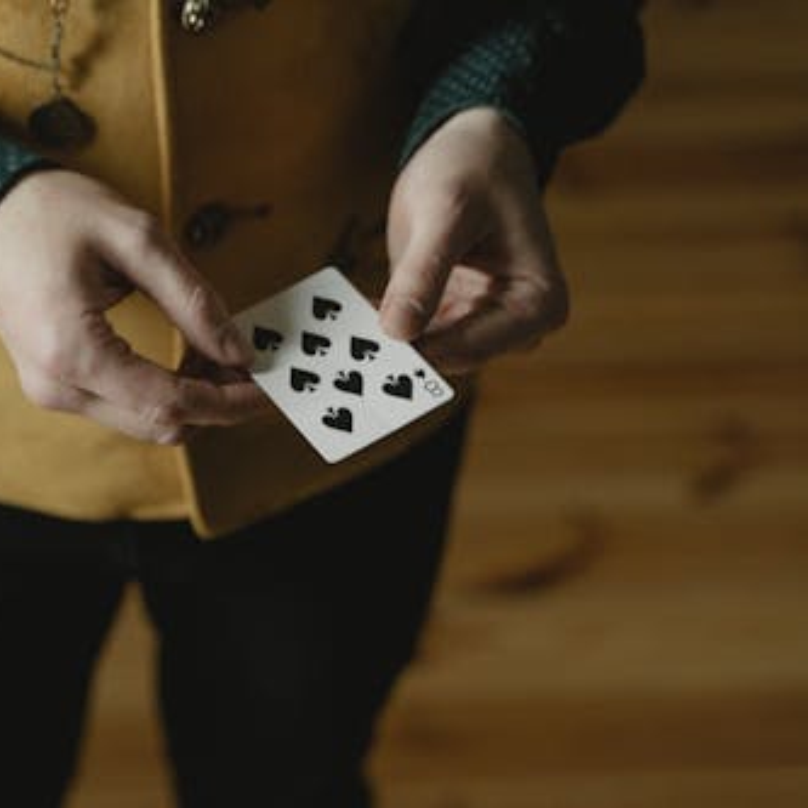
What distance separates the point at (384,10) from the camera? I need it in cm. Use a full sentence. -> The distance from the camera to the point at (384,10) comes out to 94.0 cm.
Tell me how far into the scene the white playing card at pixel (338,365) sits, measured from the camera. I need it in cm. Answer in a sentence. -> In camera coordinates, the white playing card at pixel (338,365) has a depth of 92.0 cm.
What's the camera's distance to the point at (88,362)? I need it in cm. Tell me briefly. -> The depth of the point at (88,362) is 86.4 cm.
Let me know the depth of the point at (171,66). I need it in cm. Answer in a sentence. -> Judging by eye, the point at (171,66) is 89.9 cm from the camera.
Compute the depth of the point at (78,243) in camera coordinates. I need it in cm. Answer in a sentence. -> The range from the camera to the point at (78,243) is 86.6 cm.
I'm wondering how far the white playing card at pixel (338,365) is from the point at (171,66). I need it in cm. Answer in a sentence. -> The direct distance between the point at (171,66) and the white playing card at pixel (338,365) works out to 14.0 cm.
